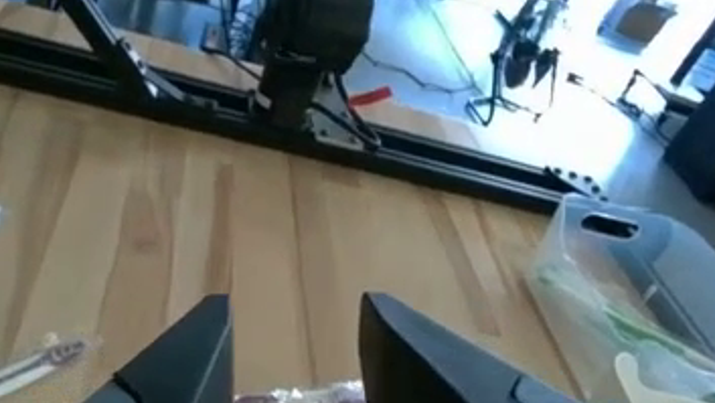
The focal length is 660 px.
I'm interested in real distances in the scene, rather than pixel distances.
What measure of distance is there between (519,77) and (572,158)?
454 mm

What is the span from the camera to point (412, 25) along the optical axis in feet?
13.147

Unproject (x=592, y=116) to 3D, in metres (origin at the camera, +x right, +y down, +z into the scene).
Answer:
(1.269, -0.467, 3.897)

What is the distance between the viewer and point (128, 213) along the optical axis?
1.590 ft

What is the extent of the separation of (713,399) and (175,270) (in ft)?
1.213

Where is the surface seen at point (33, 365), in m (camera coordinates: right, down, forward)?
(-0.181, 0.092, 0.345)

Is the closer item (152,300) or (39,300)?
(39,300)

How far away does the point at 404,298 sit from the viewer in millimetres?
533

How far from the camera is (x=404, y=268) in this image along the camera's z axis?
0.567 metres

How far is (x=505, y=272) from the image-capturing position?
0.621m

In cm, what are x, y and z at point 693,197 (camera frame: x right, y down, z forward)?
(157.0, -1.6, 341.9)

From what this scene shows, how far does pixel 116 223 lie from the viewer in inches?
18.53

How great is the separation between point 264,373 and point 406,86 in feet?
9.481

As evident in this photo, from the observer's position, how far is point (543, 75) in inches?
136.32

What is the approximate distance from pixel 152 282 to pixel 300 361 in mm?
114

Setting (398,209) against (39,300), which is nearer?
(39,300)

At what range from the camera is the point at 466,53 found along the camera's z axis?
3804 mm

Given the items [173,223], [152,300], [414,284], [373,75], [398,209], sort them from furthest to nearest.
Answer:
[373,75]
[398,209]
[414,284]
[173,223]
[152,300]

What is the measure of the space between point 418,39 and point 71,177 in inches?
138.03

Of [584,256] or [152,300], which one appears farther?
[584,256]

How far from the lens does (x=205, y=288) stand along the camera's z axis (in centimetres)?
45.2

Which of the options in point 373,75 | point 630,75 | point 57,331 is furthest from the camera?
point 630,75

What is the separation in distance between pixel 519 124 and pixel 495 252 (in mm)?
2860
